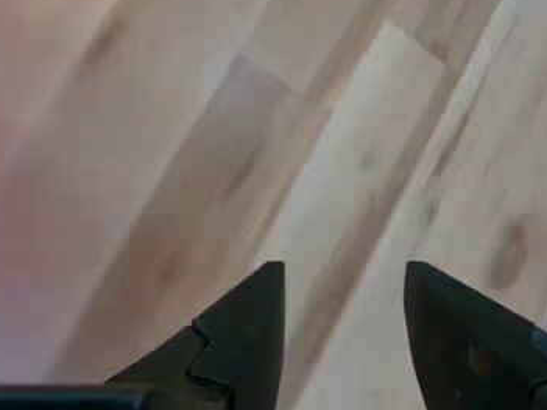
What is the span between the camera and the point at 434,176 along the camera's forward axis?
0.703ft

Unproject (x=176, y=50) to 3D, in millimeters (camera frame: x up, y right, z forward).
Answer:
(55, -34, 183)

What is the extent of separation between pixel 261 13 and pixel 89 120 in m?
0.07

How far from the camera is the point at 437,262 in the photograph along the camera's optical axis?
215mm

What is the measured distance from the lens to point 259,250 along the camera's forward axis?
0.633 feet

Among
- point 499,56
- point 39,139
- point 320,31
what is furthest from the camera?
point 499,56

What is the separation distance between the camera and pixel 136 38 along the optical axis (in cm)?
17.9

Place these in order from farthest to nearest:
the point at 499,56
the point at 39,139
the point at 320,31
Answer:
the point at 499,56 → the point at 320,31 → the point at 39,139

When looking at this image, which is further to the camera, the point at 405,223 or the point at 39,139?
the point at 405,223

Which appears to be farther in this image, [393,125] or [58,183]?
[393,125]

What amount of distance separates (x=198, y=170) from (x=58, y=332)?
0.237 ft

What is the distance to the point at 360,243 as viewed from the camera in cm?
20.5

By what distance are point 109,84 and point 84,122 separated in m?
0.01

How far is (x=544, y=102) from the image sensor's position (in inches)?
9.10

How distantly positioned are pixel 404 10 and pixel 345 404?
0.17 meters

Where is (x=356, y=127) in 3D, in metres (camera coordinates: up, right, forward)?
(0.032, 0.034, 0.204)

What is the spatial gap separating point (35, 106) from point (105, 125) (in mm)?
22

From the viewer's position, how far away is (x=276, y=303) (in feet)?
0.28

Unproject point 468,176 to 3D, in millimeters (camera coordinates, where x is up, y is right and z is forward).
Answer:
(12, 87, 219)

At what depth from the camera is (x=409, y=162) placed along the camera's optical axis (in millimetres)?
211

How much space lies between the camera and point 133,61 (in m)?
0.18

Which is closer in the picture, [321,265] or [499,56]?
[321,265]
